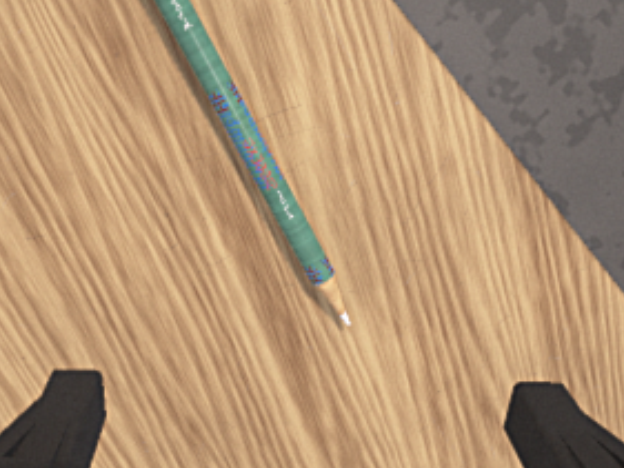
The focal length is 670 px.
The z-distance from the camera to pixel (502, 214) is 25 cm.
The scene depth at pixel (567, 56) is 23 cm.
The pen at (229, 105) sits 21 cm from the camera.
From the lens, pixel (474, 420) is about 28 cm away.
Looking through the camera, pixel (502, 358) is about 27 cm away.
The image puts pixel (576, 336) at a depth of 27 cm.
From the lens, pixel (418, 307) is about 26 cm away.
